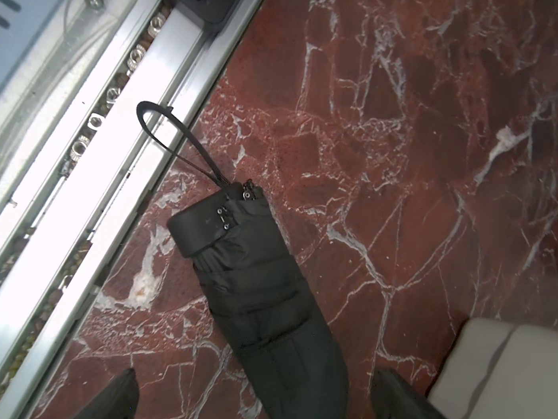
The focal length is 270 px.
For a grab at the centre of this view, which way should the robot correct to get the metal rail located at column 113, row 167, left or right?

Left.

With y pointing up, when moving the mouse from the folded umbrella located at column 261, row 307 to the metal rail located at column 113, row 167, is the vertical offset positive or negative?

Positive.

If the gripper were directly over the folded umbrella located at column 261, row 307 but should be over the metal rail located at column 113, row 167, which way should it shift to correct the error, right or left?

Left.

